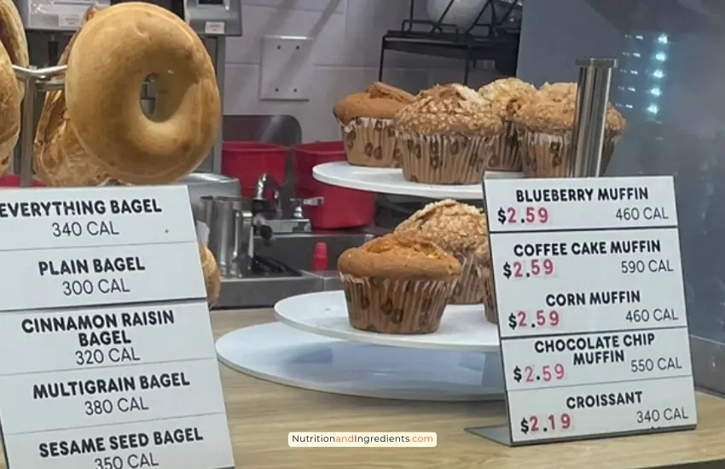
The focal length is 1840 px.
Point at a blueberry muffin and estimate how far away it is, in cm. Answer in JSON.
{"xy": [397, 284], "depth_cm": 145.5}
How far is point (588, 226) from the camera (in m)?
1.321
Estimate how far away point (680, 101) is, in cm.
159.9
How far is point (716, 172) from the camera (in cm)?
156.3
